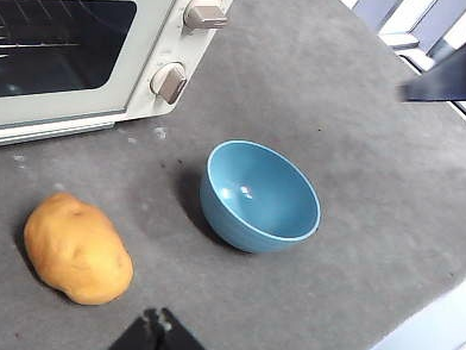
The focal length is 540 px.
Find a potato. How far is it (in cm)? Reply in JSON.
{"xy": [80, 249], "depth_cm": 39.3}
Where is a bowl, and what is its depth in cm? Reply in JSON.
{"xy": [259, 197], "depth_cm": 56.1}
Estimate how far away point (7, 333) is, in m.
0.38
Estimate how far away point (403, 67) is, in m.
0.96
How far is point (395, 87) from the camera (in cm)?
89.8
